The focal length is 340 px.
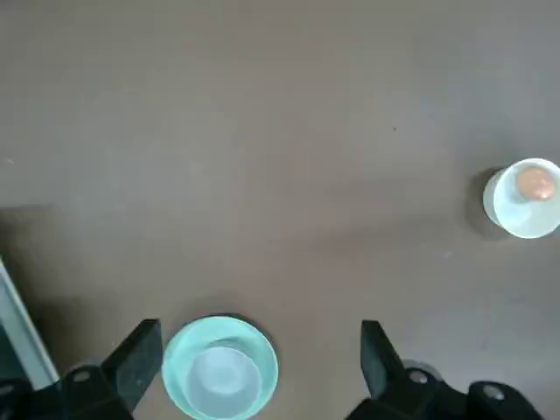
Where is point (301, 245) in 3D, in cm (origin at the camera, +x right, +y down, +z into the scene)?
(3.2, 4.9, 55.0)

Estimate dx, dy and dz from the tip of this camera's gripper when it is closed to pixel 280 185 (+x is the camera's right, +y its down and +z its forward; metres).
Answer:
(0.006, -0.098, 0.383)

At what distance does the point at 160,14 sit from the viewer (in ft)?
1.68

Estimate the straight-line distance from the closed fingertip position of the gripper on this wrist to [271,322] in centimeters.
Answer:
42.5

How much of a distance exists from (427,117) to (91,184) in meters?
0.54

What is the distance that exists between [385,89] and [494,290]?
0.38 m

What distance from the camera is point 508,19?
522 millimetres

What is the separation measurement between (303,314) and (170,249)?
0.24 metres

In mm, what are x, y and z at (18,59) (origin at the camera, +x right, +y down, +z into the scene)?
(-400, -236, 513)

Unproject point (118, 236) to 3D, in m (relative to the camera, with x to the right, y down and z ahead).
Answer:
(-0.261, 0.035, 0.542)

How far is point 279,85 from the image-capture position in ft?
1.72

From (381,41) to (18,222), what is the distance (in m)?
0.64

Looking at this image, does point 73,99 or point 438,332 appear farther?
point 438,332

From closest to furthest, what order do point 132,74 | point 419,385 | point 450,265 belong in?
1. point 419,385
2. point 132,74
3. point 450,265

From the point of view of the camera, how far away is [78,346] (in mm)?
558

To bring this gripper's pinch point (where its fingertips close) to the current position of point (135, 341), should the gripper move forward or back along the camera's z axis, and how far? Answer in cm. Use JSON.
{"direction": "back", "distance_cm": 3.7}

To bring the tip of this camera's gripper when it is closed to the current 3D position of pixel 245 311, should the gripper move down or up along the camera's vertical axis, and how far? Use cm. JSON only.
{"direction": "down", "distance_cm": 10.9}

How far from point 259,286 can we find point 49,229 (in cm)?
34.9

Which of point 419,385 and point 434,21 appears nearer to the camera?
point 419,385

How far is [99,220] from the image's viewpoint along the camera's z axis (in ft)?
1.77

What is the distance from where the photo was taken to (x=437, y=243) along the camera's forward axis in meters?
0.55

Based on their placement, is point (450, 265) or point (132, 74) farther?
point (450, 265)

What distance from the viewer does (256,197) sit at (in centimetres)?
54.1

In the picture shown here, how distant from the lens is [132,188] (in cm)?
53.5

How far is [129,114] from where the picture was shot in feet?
1.72

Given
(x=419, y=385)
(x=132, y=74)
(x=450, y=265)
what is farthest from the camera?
(x=450, y=265)

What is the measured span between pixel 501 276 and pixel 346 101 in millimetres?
386
